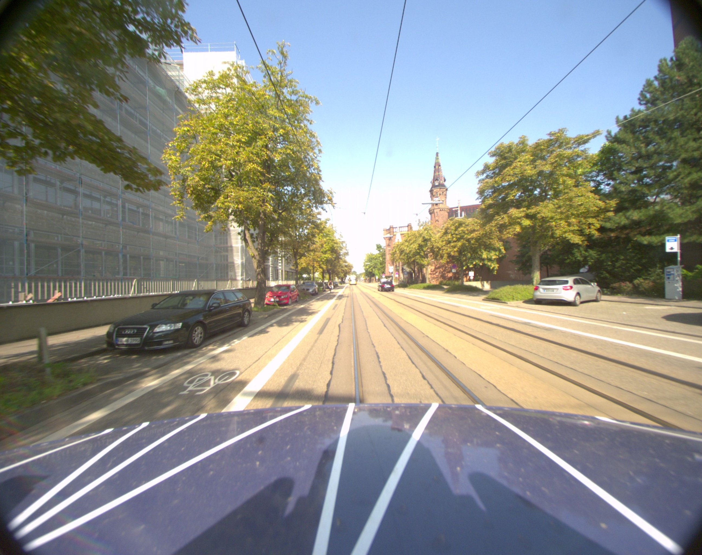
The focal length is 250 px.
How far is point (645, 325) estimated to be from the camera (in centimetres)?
787

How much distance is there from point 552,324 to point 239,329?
35.5 ft

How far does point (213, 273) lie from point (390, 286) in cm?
2209

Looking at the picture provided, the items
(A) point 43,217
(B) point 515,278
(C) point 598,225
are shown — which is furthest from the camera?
(B) point 515,278

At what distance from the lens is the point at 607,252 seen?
15772 millimetres

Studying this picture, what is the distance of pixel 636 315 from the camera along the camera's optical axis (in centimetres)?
946

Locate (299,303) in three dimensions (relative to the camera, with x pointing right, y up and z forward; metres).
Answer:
(-4.16, -1.81, 19.60)

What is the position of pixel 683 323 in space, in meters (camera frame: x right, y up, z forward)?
(10.46, -1.37, 7.80)

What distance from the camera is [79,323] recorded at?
801 cm

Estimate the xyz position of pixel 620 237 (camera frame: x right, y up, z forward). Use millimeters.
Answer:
(16346, 2609, 15045)

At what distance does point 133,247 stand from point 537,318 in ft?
90.5

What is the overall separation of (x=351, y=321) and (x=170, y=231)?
2138 centimetres

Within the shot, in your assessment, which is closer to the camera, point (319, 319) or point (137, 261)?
point (319, 319)

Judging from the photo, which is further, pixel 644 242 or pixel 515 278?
pixel 515 278

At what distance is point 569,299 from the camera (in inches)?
459

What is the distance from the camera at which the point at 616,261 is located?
1550 centimetres

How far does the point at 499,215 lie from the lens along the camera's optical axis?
18.1m

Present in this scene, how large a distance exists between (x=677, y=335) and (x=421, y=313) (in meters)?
7.31

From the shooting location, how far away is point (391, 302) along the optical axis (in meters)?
17.5

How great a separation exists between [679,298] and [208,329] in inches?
821

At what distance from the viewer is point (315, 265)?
34.0 m

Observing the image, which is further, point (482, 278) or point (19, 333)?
point (482, 278)

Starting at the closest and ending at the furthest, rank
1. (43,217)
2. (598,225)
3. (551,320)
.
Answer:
1. (551,320)
2. (43,217)
3. (598,225)
